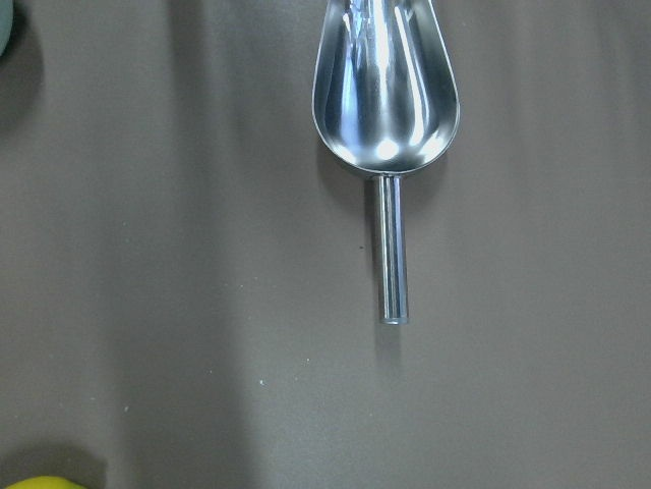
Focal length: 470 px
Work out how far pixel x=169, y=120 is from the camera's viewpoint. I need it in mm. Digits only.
340
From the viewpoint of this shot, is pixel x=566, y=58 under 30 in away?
yes
